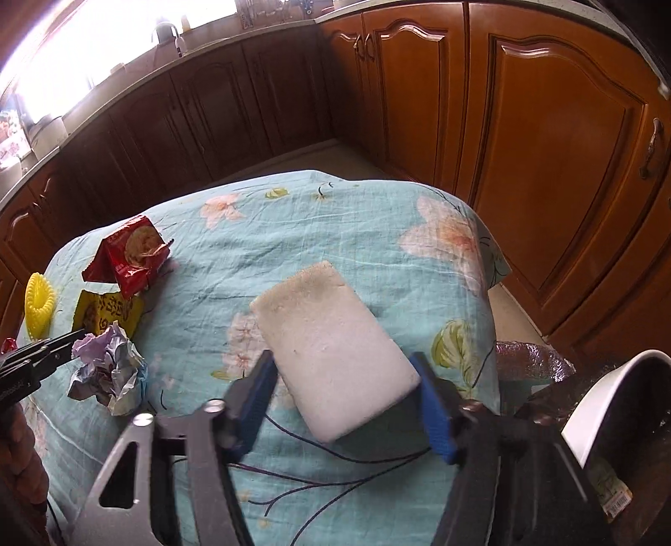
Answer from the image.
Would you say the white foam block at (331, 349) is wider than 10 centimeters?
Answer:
nope
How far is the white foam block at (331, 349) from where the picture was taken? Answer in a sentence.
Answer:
The photo places the white foam block at (331, 349) at a depth of 10.6 centimeters.
